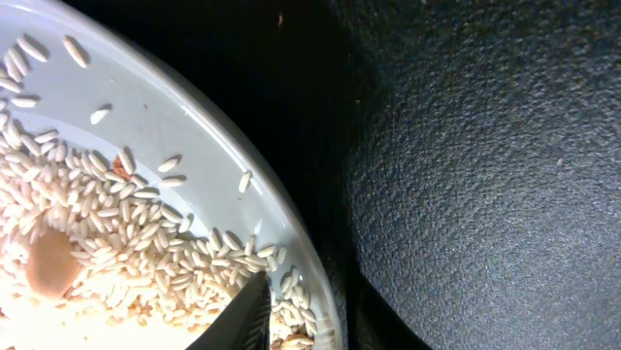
Does the hand's line of travel pass the plate at pixel (165, 122) at a distance of 4 centimetres or less? No
how far forward must the claw go to be level with the plate at pixel (165, 122)
Roughly is fine. Don't use digits. One centimetre
